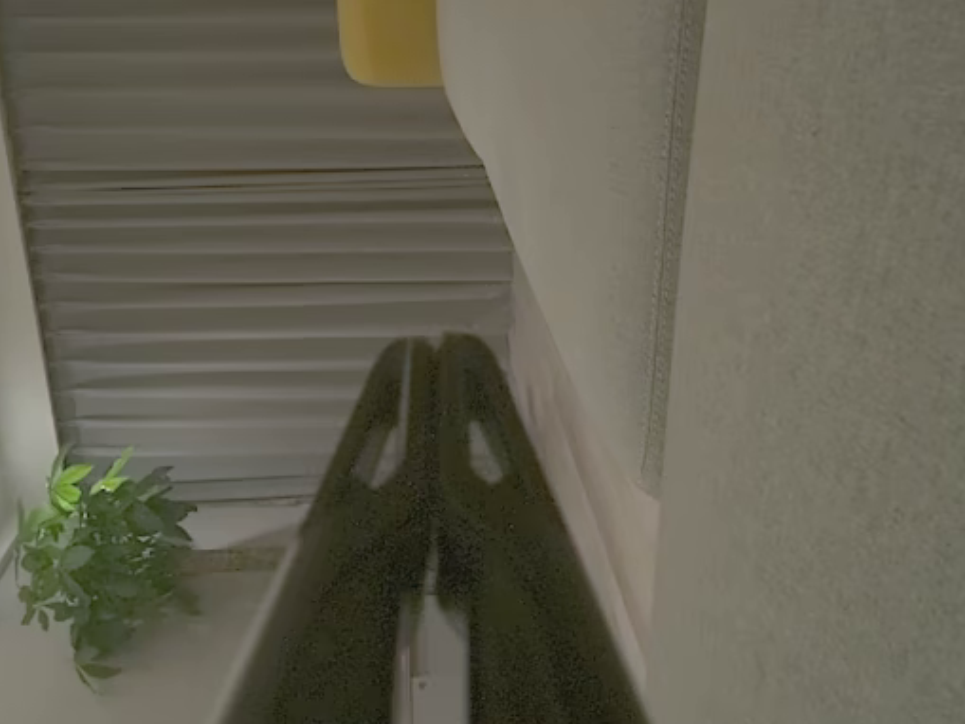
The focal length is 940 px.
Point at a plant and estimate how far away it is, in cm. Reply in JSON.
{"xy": [99, 544], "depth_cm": 342.6}
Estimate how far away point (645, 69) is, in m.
0.579
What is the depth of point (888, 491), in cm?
22.2
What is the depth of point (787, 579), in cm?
27.6
